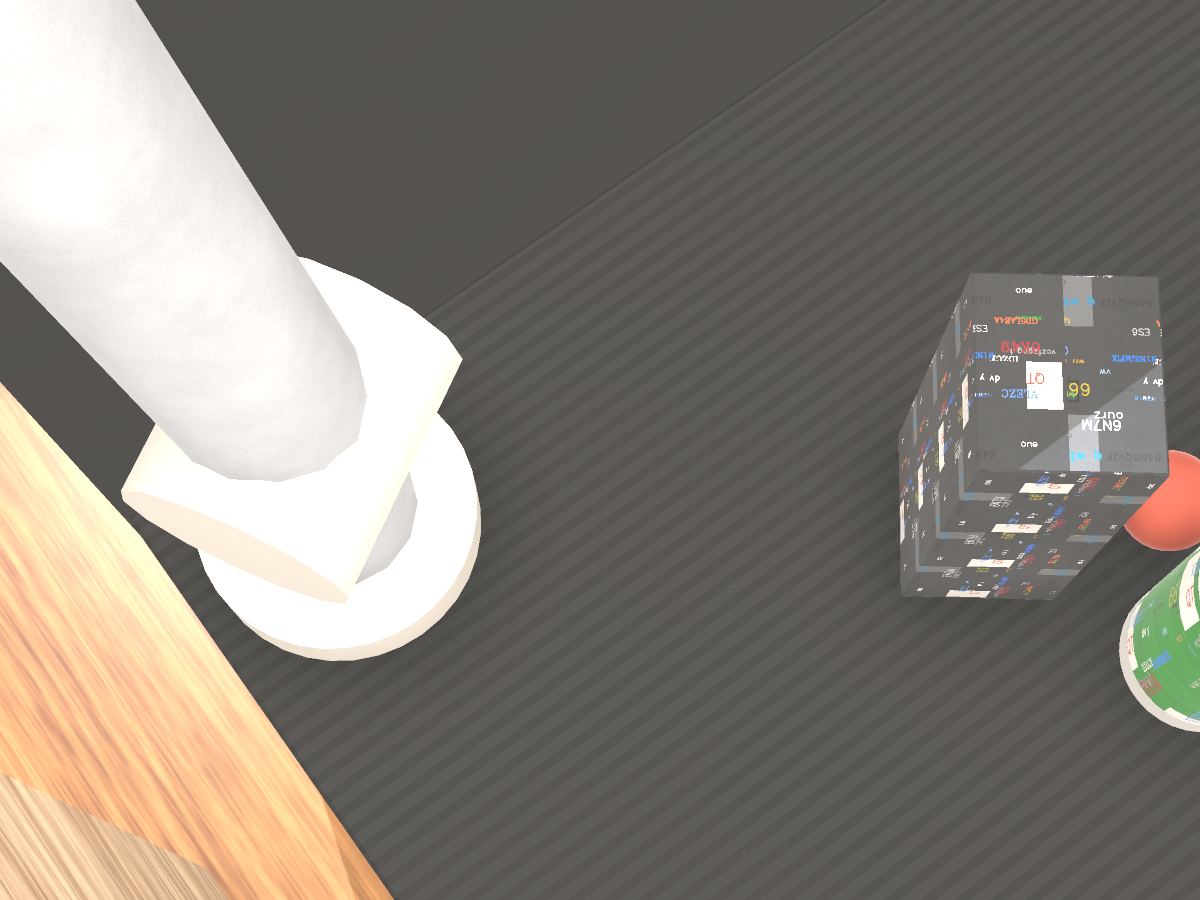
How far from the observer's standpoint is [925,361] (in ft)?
2.983

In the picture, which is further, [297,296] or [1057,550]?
[1057,550]

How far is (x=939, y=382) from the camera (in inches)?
30.76

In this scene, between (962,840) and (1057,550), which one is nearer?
(1057,550)

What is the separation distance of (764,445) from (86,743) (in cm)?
97.2

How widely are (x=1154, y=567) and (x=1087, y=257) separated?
0.145 m

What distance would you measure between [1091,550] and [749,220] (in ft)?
0.763

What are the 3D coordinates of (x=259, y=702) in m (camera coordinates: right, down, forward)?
(-0.144, 0.107, 0.869)

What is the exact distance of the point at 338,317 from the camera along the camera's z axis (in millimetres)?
716

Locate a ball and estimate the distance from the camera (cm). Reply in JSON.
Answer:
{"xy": [1171, 508], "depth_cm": 84.7}

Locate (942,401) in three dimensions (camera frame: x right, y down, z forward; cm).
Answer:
(12.9, -1.8, 77.2)

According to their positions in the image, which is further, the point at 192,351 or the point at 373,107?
the point at 373,107

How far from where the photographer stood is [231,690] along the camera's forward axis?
170.9 cm

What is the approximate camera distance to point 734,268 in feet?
3.027

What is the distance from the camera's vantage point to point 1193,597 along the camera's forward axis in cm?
75.8

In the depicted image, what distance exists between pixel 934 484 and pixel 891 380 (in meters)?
0.127

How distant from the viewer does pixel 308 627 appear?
0.842 meters

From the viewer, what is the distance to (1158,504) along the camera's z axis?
849 mm
